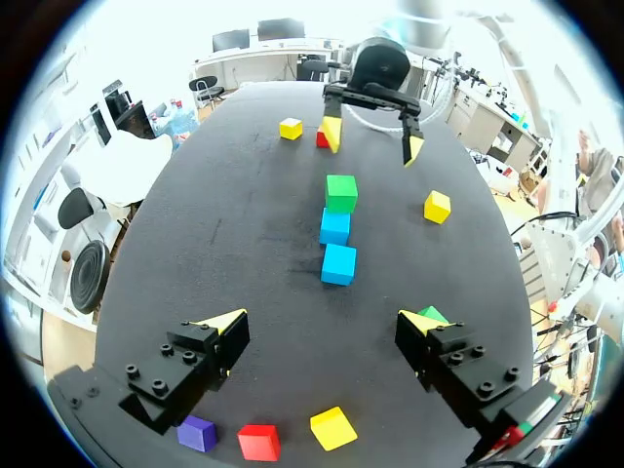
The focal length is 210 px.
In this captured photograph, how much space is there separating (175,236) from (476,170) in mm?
607

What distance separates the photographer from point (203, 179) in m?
0.28

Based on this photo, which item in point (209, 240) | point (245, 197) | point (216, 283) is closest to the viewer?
point (216, 283)

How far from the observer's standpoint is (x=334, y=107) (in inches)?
8.35

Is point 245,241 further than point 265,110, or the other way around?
point 265,110

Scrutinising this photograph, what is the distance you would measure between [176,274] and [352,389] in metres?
0.24

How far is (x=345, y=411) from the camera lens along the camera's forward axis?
5.74 inches

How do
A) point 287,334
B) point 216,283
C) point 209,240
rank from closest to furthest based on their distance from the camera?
point 287,334 < point 216,283 < point 209,240

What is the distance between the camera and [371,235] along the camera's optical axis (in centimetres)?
25.1

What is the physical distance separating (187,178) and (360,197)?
0.29 metres

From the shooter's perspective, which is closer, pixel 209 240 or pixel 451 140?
pixel 209 240

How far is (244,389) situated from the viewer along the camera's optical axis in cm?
15.0

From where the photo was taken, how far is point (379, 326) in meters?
0.19

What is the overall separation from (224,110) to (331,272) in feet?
1.69

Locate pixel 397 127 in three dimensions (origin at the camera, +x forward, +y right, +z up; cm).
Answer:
(41.4, 18.0, 26.5)

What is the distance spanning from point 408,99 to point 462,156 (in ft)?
0.93

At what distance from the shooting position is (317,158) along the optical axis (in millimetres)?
321

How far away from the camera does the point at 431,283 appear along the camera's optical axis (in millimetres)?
221

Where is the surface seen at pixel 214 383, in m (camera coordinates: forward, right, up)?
(0.060, -0.044, -0.060)

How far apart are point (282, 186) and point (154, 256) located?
0.21 meters

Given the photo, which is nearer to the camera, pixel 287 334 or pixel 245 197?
pixel 287 334

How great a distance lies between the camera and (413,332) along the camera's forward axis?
0.257 ft

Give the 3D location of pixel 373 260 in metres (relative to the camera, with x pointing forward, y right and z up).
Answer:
(0.233, 0.061, -0.026)
